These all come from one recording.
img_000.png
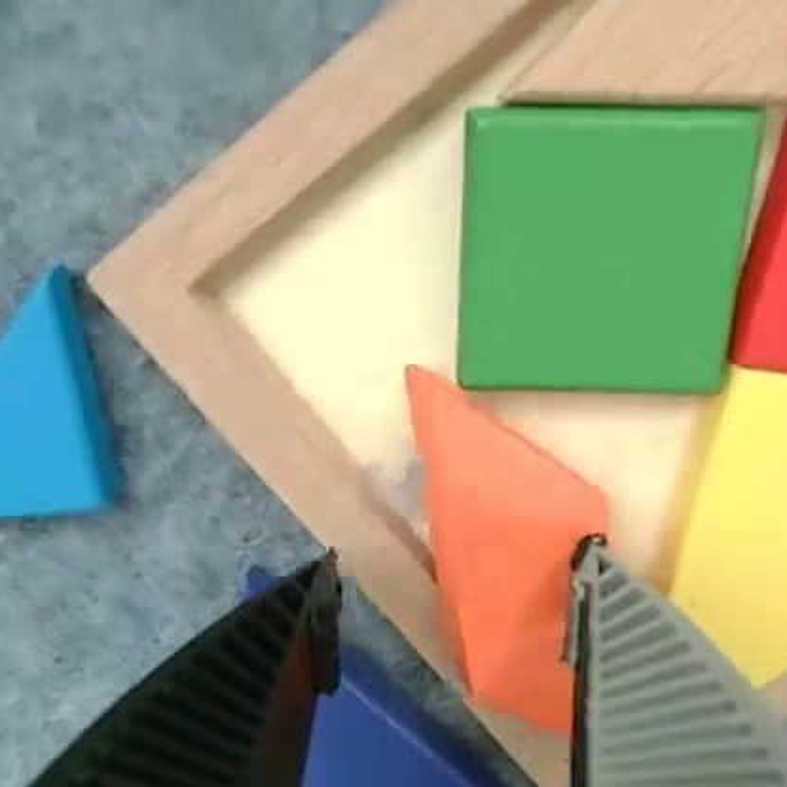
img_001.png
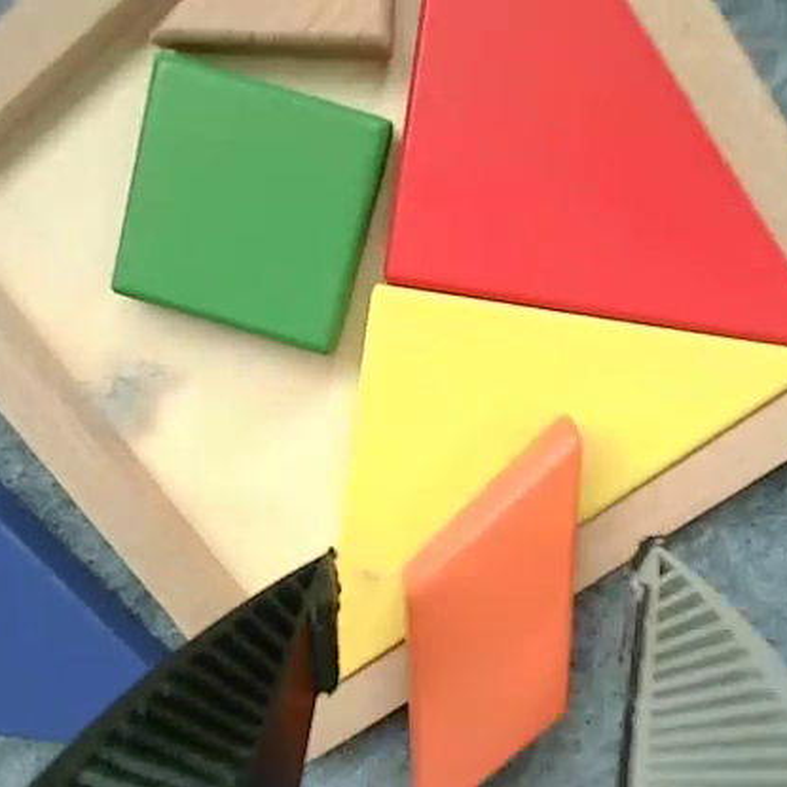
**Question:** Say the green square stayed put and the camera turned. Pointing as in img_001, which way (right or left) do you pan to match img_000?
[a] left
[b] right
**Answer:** a

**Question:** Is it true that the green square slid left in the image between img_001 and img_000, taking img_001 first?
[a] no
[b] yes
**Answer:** a

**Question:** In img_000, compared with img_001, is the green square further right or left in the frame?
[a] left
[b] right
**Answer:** b

